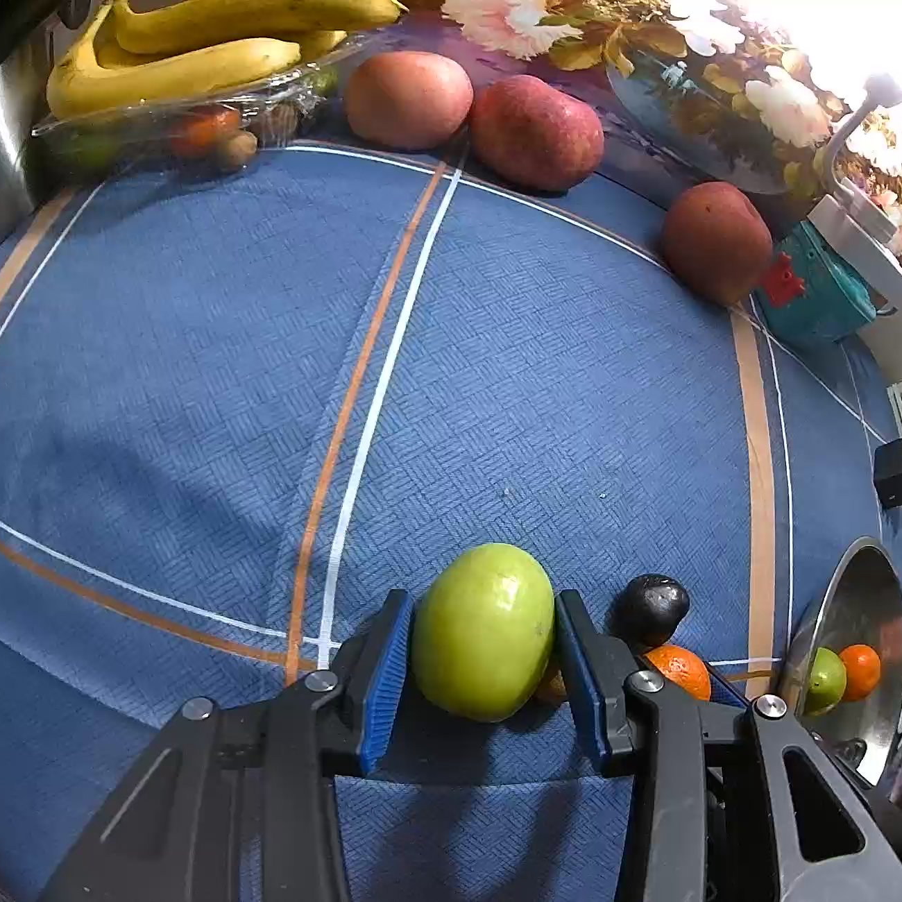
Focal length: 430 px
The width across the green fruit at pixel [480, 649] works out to 1.5in.
